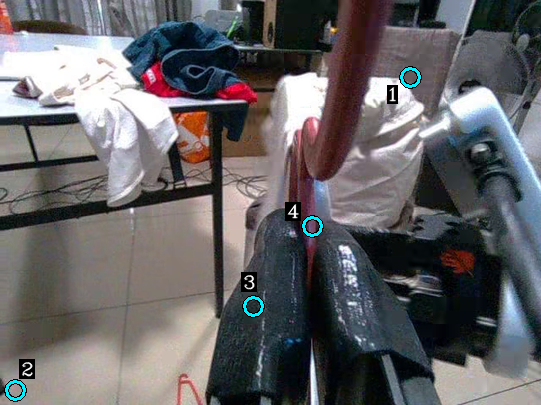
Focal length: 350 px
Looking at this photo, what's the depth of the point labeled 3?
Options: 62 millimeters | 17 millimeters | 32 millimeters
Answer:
62 millimeters
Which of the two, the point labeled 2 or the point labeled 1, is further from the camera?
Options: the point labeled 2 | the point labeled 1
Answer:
the point labeled 1
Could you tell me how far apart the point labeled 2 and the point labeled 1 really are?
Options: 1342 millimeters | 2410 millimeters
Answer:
1342 millimeters
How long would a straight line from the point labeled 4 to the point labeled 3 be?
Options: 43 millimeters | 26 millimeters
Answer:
26 millimeters
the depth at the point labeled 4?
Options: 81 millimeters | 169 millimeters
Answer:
81 millimeters
